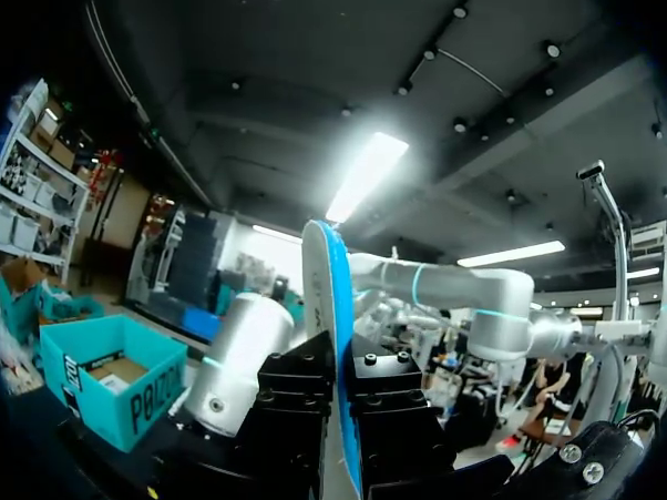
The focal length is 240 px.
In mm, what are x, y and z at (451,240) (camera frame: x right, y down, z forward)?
(2312, -198, 4198)

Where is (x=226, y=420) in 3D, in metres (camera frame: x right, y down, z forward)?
(-0.125, 0.196, 0.196)

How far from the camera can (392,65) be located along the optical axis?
1.553 m

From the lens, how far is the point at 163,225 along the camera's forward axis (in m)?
3.338

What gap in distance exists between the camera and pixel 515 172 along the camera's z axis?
2.138 meters

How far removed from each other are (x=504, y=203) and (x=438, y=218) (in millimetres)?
1214

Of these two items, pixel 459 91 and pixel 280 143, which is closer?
pixel 459 91

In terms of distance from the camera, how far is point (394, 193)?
3.470 m

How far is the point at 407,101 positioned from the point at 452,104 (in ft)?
1.494

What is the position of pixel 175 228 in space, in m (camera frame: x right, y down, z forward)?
(-2.732, -0.365, 3.382)

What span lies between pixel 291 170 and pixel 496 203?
3298mm

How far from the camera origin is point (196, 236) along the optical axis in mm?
1615

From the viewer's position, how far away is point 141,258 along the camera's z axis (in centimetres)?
291.4

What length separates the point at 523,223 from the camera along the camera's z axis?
2877mm

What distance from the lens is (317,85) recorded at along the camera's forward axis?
1993mm

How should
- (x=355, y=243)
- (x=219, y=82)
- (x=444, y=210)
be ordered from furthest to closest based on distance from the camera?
(x=355, y=243) > (x=444, y=210) > (x=219, y=82)

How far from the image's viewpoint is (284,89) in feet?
6.882

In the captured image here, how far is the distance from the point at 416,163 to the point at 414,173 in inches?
7.81

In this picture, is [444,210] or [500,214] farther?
[444,210]

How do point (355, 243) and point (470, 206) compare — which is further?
point (355, 243)

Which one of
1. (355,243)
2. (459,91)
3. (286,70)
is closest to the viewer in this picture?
(459,91)

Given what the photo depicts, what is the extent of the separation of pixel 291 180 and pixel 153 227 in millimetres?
2710

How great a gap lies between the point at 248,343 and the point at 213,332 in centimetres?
130.7
